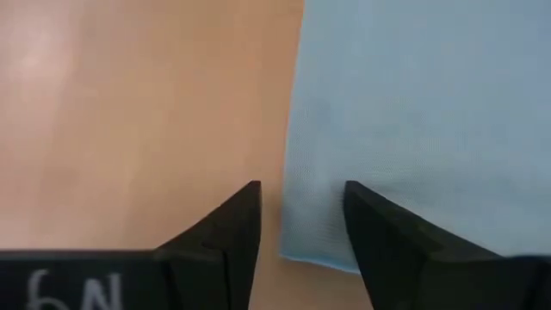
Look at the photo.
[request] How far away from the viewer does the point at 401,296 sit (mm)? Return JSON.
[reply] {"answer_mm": 67}
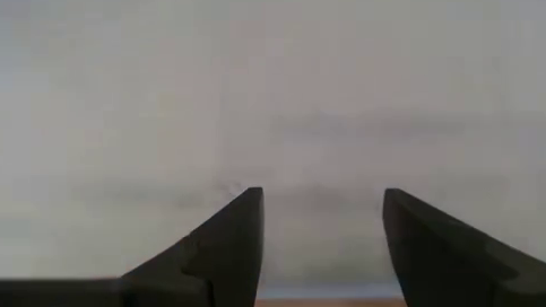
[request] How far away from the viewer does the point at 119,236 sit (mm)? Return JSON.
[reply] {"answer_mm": 137}
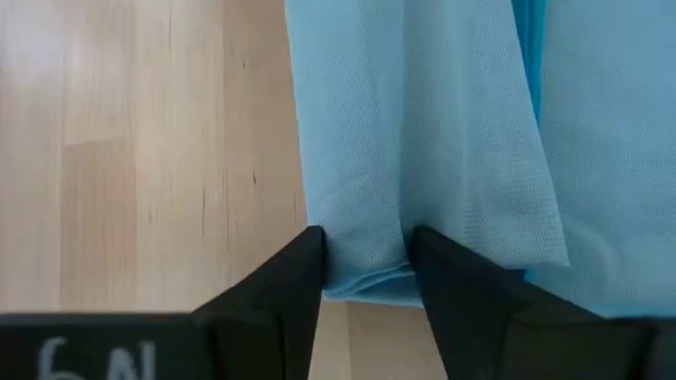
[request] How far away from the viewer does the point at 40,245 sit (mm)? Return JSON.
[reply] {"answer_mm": 149}
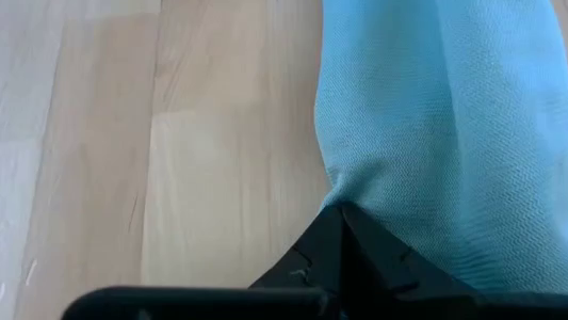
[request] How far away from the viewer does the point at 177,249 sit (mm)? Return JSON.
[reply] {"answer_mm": 120}
